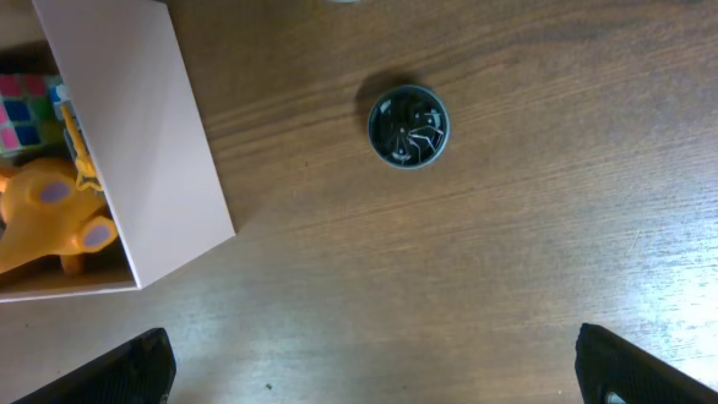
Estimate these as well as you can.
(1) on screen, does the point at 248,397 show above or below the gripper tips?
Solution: In the image, the point at 248,397 is below the gripper tips.
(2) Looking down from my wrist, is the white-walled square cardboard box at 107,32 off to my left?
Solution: yep
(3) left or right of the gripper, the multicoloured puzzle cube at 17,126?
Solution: The multicoloured puzzle cube at 17,126? left.
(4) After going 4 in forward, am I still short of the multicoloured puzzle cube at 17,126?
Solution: yep
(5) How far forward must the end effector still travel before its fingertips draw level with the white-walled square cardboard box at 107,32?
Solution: About 198 mm.
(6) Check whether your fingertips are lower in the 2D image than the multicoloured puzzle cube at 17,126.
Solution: Yep.
